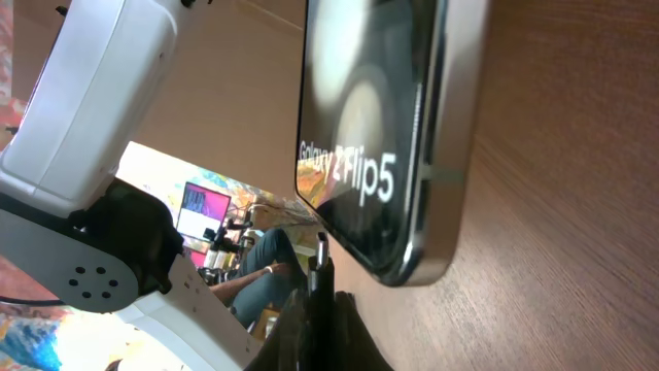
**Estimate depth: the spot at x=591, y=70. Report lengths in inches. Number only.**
11.8

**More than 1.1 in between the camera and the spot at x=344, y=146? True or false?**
true

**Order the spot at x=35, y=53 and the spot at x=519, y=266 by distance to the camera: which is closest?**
spot at x=519, y=266

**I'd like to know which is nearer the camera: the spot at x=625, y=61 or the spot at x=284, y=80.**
spot at x=625, y=61

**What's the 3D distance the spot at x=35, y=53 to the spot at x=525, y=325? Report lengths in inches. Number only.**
34.8

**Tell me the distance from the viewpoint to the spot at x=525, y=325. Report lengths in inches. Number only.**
11.0

